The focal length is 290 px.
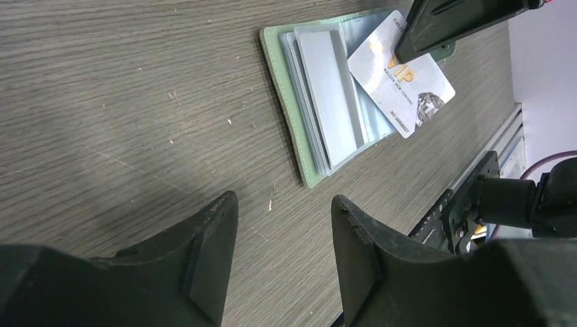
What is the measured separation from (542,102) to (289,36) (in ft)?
2.040

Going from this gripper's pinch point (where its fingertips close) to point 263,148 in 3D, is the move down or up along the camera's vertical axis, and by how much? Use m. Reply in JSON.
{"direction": "up", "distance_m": 0.028}

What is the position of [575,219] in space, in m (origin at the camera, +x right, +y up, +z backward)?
(0.297, -0.055, -0.300)

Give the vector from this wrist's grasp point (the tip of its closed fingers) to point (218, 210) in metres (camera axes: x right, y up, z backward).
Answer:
(-0.025, 0.000, 0.034)

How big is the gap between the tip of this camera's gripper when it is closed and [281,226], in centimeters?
4.7

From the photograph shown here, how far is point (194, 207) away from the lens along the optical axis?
0.501ft

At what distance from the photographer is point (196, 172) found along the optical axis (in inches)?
6.03

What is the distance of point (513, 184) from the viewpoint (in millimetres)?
368

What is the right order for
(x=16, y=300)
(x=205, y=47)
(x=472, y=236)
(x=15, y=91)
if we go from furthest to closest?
(x=472, y=236), (x=205, y=47), (x=15, y=91), (x=16, y=300)

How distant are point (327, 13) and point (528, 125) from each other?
599 mm

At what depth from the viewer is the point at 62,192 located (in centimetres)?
11.7

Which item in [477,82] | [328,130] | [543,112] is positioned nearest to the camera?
[328,130]

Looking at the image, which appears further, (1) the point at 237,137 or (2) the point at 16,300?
(1) the point at 237,137

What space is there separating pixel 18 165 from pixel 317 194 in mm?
161

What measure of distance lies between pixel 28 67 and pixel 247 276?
0.467 ft

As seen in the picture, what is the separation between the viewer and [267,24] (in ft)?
0.591

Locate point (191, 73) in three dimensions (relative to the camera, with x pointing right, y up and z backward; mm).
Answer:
(-49, 47, -150)

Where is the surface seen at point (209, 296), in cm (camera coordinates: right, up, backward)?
(-2.5, -4.2, -9.5)

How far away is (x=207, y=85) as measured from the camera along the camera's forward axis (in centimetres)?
15.5

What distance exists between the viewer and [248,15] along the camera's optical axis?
0.170 metres

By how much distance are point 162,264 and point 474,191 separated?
42.8 cm

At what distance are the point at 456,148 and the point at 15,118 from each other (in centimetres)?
41.9

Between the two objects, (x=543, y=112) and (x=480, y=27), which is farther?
(x=543, y=112)

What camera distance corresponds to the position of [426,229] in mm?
326

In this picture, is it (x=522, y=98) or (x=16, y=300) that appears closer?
(x=16, y=300)

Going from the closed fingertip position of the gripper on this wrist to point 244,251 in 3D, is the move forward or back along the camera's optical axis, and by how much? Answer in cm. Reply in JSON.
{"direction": "forward", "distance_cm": 2.4}

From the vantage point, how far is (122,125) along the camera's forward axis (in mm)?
130
